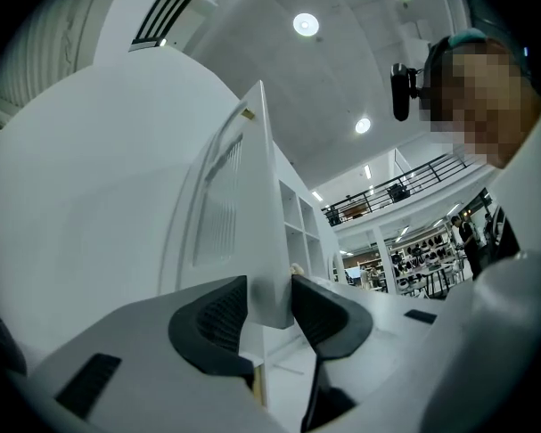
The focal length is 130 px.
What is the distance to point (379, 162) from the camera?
186.08 inches

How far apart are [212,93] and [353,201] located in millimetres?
5193

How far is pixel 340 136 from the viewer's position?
4.53 metres

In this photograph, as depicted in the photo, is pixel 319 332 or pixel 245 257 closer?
pixel 319 332

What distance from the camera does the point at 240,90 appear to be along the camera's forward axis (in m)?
3.01

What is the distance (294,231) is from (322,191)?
20.015ft

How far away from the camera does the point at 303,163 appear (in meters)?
5.79

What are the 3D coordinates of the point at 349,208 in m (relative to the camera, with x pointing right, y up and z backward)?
(2.999, 0.306, -4.671)

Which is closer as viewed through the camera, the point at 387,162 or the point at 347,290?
the point at 347,290

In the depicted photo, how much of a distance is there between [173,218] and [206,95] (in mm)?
1389

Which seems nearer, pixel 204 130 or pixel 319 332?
pixel 319 332

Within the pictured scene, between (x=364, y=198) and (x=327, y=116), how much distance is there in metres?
3.30

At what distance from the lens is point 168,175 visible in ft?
1.83

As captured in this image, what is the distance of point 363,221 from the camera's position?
401.7 cm

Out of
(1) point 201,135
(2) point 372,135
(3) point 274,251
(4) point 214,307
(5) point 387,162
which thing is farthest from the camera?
(5) point 387,162

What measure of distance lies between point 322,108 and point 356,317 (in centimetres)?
571.7

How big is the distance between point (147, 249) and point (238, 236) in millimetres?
525

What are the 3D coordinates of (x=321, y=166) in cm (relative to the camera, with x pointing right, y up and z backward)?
(232.8, 229.1, -570.3)

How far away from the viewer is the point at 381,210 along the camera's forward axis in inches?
145.20

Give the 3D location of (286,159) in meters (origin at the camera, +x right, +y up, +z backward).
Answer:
(0.257, 0.898, -2.020)

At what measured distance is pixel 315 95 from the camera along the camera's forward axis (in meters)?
3.51

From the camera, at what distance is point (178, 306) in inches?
2.05

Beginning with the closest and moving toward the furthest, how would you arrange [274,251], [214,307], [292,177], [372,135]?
1. [214,307]
2. [274,251]
3. [292,177]
4. [372,135]
